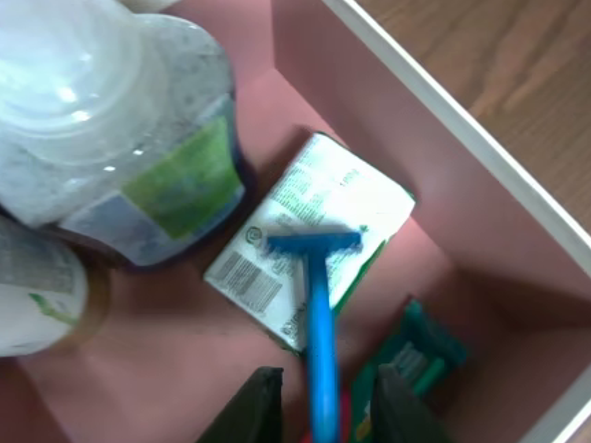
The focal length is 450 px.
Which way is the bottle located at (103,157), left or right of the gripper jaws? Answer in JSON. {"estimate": "left"}
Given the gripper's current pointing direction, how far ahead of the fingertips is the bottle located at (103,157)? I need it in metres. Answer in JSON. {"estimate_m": 0.043}
